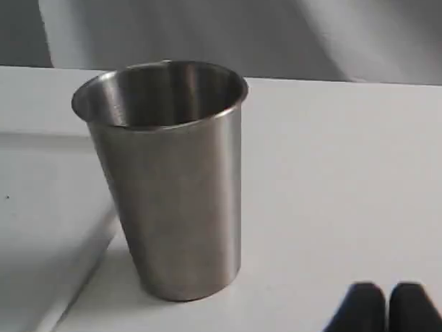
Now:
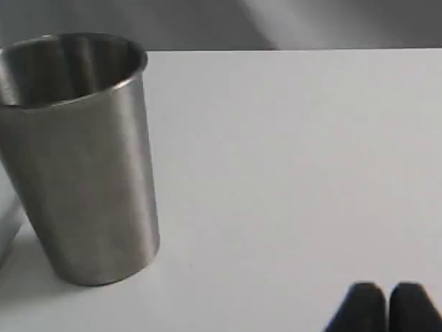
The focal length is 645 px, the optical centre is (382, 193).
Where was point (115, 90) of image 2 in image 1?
[218, 118]
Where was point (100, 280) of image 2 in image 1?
[183, 296]
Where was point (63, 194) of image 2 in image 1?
[160, 213]
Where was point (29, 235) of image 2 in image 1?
[121, 248]
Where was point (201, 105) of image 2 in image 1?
[282, 132]
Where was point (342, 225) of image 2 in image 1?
[416, 260]
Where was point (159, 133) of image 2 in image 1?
[242, 157]
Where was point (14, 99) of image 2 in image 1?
[122, 120]
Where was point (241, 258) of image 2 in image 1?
[316, 286]
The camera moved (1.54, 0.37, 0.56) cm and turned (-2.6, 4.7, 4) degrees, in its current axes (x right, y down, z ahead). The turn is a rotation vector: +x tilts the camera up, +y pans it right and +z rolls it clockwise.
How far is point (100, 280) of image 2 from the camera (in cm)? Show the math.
Match in image 1: (183, 296)
Lens distortion: small
Corrected for the turn = (183, 296) rotated by (2.6, -4.7, -4) degrees = (132, 284)
Shift in x = 132 - 100 = 32 px
Pixels from centre = 132 - 382 = -250 px
Depth = (focal length * move right - pixels from centre * move ahead) / shift = (645 * 1.54 - (-250) * 0.56) / 32 = (993.3 - (-140)) / 32 = 1133.3 / 32 = 35.4 cm
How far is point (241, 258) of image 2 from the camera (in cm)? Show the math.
Match in image 1: (316, 286)
Lens distortion: small
Corrected for the turn = (316, 286) rotated by (2.6, -4.7, -4) degrees = (268, 263)
Shift in x = 268 - 241 = 27 px
Pixels from centre = 268 - 382 = -114 px
Depth = (focal length * move right - pixels from centre * move ahead) / shift = (645 * 1.54 - (-114) * 0.56) / 27 = (993.3 - (-63.84)) / 27 = 1057.14 / 27 = 39.2 cm
